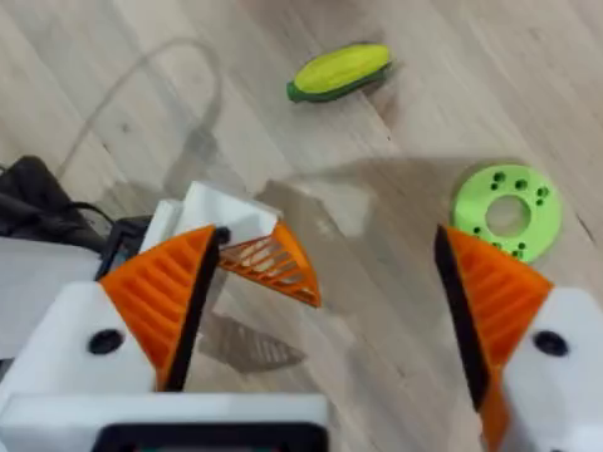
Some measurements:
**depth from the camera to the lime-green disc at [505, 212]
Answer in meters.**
about 0.413 meters

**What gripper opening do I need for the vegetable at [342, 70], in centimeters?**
about 3.8 centimeters

